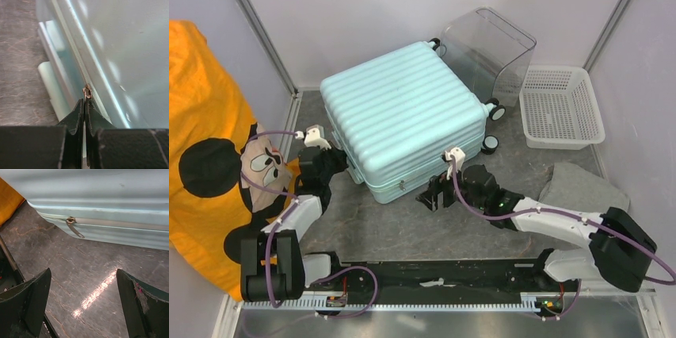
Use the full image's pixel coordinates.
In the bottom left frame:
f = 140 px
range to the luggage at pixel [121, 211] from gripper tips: 76 millimetres
